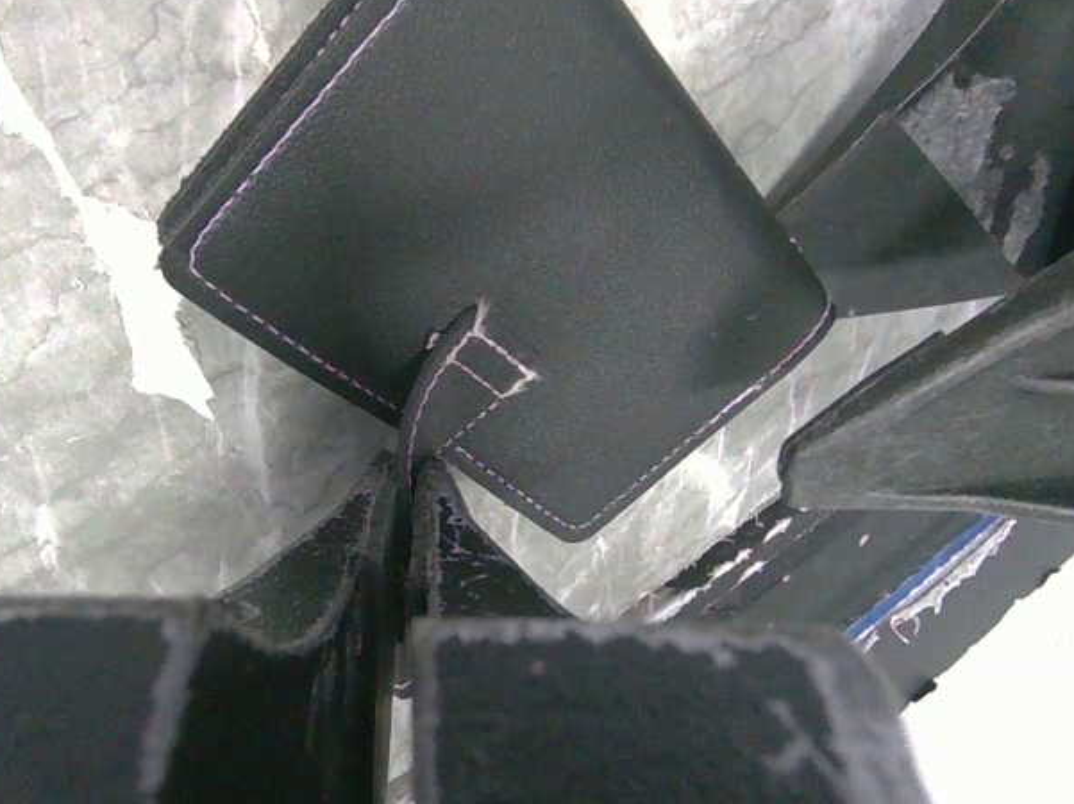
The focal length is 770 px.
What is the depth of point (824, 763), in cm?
3.0
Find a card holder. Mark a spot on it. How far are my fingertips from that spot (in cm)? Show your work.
Where the fingertips would meet: at (413, 470), depth ≈ 14.9 cm
Card holder: at (470, 179), depth ≈ 11.7 cm
Forward = object depth - fingertip depth = 11.7 - 14.9 = -3.2 cm
Right of the fingertips ≈ 1.0 cm
Down from the fingertips ≈ -4.8 cm
Distance = √(forward² + right² + down²) = √((-3.2)² + 1.0² + (-4.8)²) = 5.9 cm
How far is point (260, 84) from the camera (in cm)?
12.1
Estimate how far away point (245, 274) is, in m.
0.117
